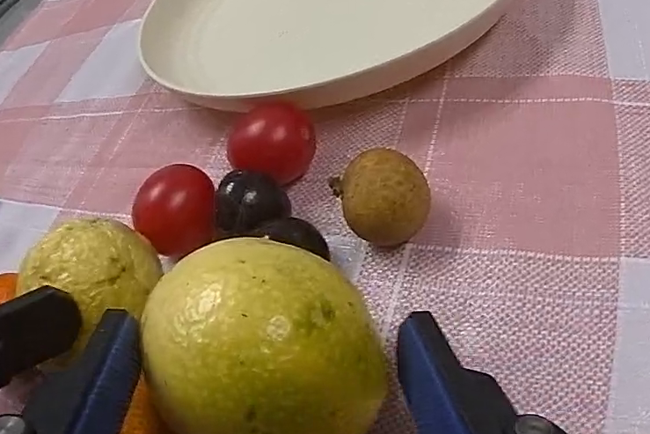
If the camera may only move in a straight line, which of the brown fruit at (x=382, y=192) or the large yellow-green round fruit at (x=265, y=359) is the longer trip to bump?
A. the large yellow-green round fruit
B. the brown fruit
B
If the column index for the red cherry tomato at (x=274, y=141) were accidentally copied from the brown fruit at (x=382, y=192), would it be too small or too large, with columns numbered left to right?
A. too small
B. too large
B
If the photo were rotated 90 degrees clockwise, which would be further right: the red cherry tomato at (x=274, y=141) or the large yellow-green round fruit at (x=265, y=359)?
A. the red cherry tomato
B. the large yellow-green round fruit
A
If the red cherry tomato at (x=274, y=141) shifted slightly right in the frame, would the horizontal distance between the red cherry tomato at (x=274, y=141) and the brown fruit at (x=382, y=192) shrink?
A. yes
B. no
A
